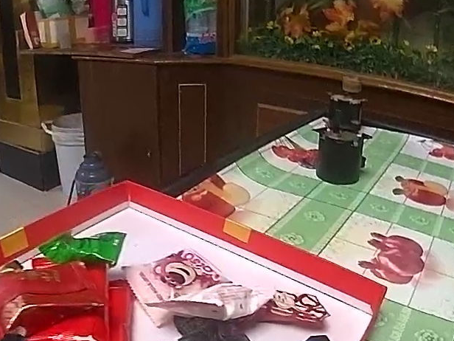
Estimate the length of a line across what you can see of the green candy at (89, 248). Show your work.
Physical size ≈ 5.8 cm
Edges: (37, 248), (121, 248)
Size in pixels = 121 - 37 = 84 px
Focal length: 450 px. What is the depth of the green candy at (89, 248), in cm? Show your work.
Distance = focal length × physical size / size in pixels = 450 × 5.8 / 84 = 31.1 cm
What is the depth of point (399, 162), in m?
0.601
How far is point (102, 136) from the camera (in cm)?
185.9
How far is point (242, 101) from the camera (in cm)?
158.4
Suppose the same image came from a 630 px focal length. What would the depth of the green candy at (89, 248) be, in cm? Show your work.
Distance = focal length × physical size / size in pixels = 630 × 5.8 / 84 = 43.5 cm
